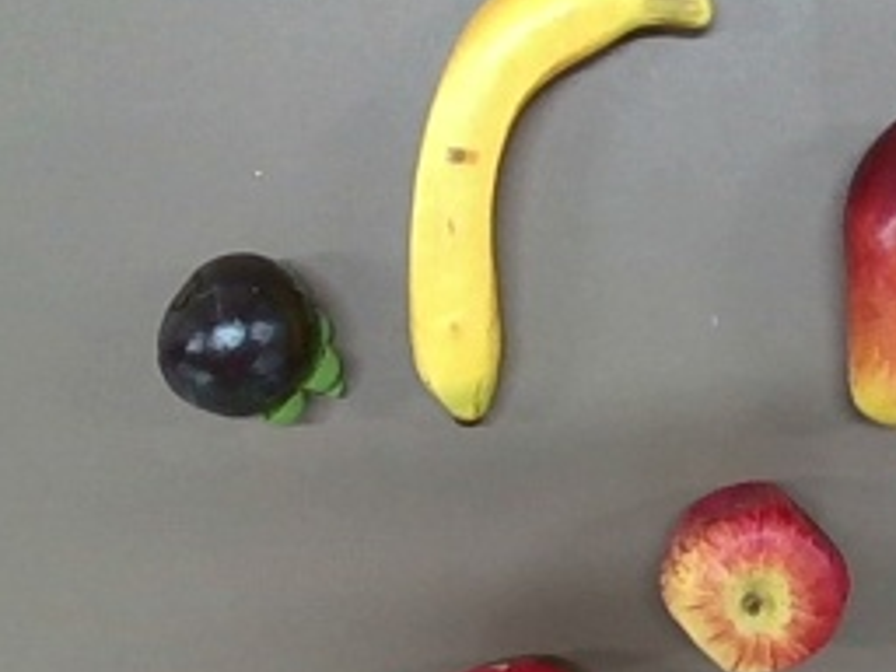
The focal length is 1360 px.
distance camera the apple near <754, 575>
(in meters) 0.501
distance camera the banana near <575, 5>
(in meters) 0.501
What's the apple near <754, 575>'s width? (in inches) 2.8
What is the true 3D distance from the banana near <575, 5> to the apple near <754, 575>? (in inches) 8.7
